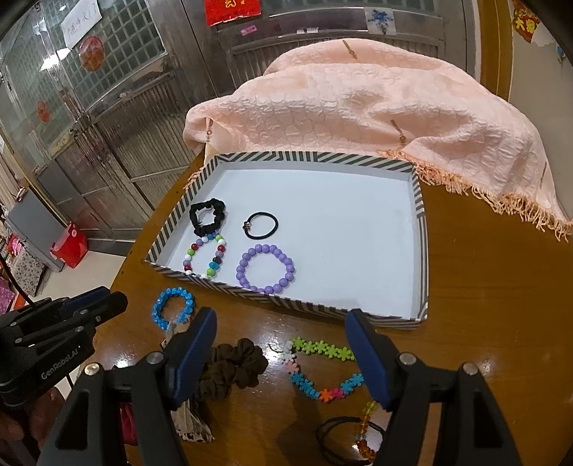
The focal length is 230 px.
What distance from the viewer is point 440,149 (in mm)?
311

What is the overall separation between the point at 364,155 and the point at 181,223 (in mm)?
289

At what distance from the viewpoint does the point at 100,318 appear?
126 millimetres

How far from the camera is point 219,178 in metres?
0.399

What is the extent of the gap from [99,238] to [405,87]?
101.86 inches

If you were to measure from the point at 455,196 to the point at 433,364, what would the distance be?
250mm

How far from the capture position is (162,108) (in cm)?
71.8

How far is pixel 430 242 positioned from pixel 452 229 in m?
0.047

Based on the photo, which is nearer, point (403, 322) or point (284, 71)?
point (403, 322)

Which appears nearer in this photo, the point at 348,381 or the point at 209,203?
the point at 348,381

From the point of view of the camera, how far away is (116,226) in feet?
5.154

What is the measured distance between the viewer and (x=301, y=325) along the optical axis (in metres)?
0.217

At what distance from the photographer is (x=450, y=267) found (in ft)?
0.724

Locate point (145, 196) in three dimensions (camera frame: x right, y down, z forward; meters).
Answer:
(-0.832, -0.231, 1.188)

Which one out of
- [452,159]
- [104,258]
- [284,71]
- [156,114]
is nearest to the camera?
[452,159]

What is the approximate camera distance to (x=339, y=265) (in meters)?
0.251

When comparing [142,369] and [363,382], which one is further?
[363,382]

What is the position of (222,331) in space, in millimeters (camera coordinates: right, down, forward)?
(-68, 106, 227)

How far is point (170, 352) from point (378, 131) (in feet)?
1.342

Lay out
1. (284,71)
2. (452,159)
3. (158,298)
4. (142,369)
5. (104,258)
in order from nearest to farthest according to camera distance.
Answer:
(142,369), (158,298), (452,159), (284,71), (104,258)

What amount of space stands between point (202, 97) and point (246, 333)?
0.774 m

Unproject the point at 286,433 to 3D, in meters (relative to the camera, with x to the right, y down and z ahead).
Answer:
(0.001, 0.177, 0.150)

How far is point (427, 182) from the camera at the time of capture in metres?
0.312
